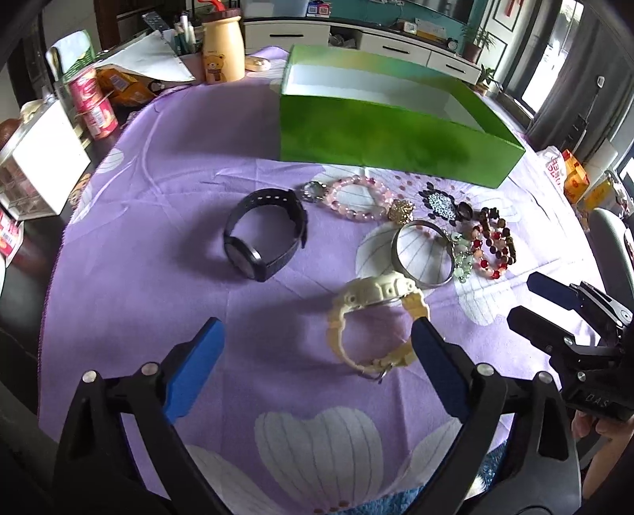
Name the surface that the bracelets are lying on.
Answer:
A table covered with a cloth
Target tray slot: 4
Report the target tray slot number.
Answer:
Slot 4
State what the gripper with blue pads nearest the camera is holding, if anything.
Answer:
The gripper is open and isn't holding anything.
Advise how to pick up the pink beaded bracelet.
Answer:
Grip it gently, without pulling on the beads
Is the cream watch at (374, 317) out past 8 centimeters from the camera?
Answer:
Yes.
